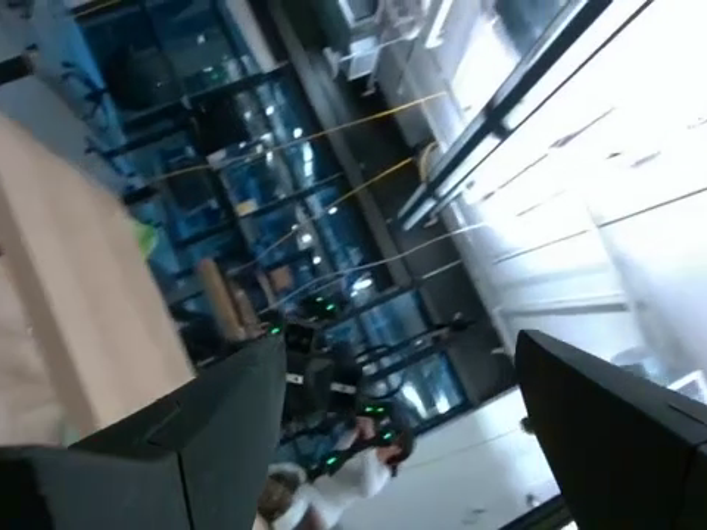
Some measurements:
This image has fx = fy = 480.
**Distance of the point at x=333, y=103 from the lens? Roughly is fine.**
Judging by eye, the point at x=333, y=103 is 4.9 m from the camera.

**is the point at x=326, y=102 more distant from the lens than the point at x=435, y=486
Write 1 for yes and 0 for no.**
1

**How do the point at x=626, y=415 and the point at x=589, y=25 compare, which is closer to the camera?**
Of the point at x=626, y=415 and the point at x=589, y=25, nearest the camera position is the point at x=626, y=415.

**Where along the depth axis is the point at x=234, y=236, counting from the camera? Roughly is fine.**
Measured from the camera, the point at x=234, y=236 is 5.0 m away.

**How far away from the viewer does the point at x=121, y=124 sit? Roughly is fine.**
The camera sees the point at x=121, y=124 at a depth of 5.0 m.

